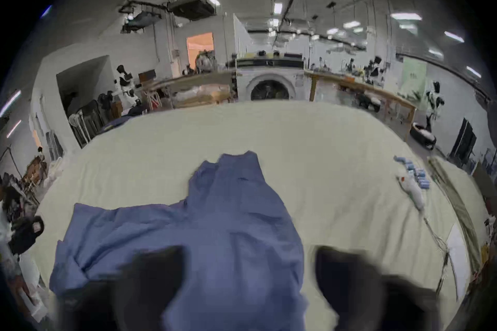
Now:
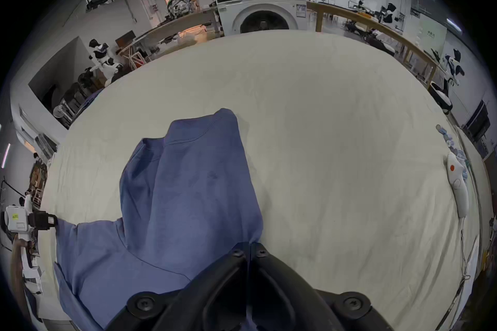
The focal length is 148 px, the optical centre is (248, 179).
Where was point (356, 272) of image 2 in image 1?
[327, 232]
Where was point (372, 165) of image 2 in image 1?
[331, 183]
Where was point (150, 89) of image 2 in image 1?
[189, 132]
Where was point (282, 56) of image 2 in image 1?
[282, 124]
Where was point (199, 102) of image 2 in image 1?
[233, 149]
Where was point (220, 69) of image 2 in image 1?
[243, 129]
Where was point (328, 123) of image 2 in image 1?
[306, 164]
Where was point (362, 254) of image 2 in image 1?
[329, 223]
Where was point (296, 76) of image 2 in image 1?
[290, 138]
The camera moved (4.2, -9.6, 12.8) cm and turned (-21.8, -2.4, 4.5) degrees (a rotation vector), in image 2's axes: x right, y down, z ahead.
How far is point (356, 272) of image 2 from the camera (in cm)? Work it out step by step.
Match in image 1: (327, 232)
Lens distortion: too large to triangulate
Estimated depth ≈ 9.7 cm
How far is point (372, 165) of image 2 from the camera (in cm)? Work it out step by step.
Match in image 1: (331, 183)
Lens distortion: too large to triangulate
Estimated depth ≈ 13.5 cm
